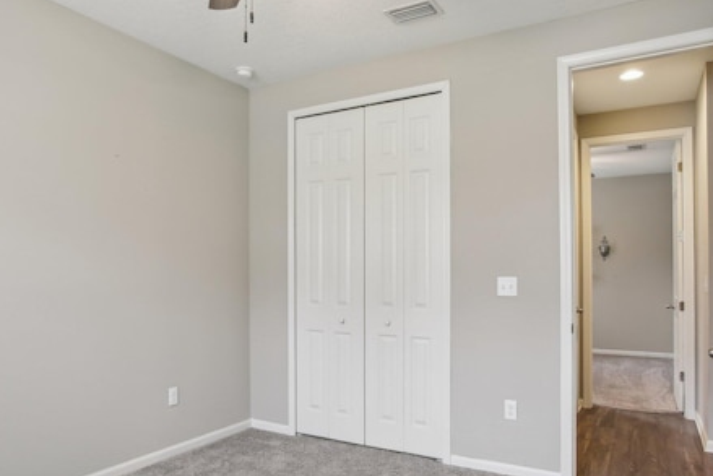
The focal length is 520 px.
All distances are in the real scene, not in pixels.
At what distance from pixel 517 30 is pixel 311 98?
1.46m

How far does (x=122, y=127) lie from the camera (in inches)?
124

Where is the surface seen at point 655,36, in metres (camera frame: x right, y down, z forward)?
(1.55, -1.04, 2.86)

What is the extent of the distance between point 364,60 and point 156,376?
2.49m

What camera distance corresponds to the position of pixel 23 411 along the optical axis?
2538 mm

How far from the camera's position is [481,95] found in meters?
3.28

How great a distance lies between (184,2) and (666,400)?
5.17 meters

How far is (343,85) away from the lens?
3.77 m

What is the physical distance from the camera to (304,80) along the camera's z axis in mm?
3926

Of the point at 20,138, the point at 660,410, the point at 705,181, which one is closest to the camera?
the point at 20,138

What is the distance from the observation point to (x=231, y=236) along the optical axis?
3.90 metres

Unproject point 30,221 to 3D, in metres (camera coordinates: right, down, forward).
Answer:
(-1.66, -0.08, 2.64)

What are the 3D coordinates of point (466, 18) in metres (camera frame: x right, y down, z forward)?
(0.62, -1.22, 3.07)

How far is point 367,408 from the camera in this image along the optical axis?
3.53 meters

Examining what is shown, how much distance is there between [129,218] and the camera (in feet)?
10.3

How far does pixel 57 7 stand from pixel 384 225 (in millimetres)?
2210

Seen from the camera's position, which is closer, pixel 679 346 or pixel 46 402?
pixel 46 402

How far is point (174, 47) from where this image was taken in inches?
133

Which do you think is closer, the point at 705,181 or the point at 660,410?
the point at 705,181

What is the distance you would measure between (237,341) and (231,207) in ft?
3.32

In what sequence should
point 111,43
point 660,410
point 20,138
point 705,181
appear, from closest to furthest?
point 20,138
point 111,43
point 705,181
point 660,410

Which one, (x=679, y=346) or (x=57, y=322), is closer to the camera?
(x=57, y=322)

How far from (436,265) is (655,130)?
8.09 ft
